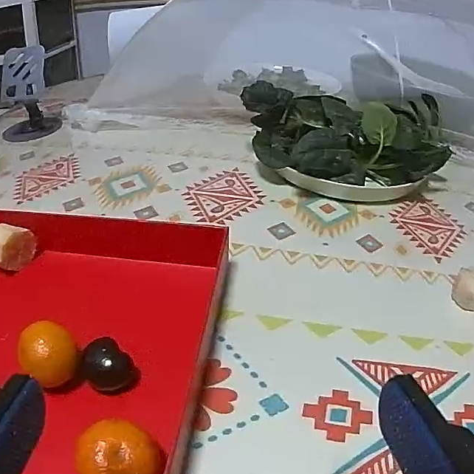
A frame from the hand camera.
Taking depth into account, the dark round fruit at (107, 366) and the red tray at (140, 283) are 8.9 cm apart.
To fit around the dark round fruit at (107, 366), the fingers should spread 3.0 cm.
Measured from the camera, the closer of the dark round fruit at (107, 366) and the red tray at (140, 283) is the dark round fruit.
